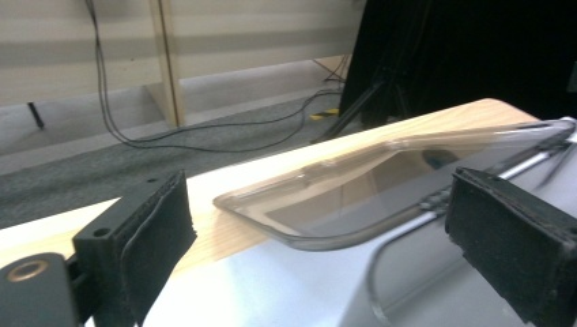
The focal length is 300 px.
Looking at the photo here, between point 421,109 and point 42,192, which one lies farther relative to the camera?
point 421,109

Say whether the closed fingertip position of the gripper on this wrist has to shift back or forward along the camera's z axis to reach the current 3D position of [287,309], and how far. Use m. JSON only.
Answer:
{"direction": "forward", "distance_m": 0.059}

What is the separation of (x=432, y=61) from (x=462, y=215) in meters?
1.419

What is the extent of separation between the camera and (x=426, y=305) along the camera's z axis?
0.608 feet

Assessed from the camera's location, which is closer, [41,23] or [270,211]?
[270,211]

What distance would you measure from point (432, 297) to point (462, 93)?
1326mm

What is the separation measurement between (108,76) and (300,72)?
3.953ft

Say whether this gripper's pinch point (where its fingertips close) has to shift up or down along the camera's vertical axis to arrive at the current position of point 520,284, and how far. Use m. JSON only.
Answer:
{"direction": "down", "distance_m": 0.021}

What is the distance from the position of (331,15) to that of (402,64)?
1.482 ft

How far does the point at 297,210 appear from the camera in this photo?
242 mm

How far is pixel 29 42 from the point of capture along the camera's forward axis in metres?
0.901

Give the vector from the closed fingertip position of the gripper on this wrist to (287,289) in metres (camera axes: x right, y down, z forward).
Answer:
(-0.010, 0.070, 0.068)

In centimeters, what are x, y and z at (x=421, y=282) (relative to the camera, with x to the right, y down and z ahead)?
(8.8, 7.9, 19.5)

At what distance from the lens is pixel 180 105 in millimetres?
1340

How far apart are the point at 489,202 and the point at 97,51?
4.006ft

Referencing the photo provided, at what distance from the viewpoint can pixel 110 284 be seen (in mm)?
61

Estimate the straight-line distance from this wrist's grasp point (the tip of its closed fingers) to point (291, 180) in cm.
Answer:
17.2

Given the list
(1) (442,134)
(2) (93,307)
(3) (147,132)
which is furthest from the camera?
(3) (147,132)

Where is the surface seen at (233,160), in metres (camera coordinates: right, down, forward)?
(-0.245, -0.016, 1.300)

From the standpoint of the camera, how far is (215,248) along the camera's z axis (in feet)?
0.660

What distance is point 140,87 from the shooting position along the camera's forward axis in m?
1.577

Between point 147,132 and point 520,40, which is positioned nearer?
point 520,40

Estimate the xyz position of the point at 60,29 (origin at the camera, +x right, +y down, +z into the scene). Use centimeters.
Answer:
(-71.5, -42.0, 91.6)

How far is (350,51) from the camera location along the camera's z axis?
5.491 ft

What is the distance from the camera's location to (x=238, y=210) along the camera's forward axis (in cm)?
23.4

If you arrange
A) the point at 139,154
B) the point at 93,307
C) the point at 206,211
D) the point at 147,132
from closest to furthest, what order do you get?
the point at 93,307
the point at 206,211
the point at 139,154
the point at 147,132

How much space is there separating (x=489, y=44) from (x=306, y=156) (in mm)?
1195
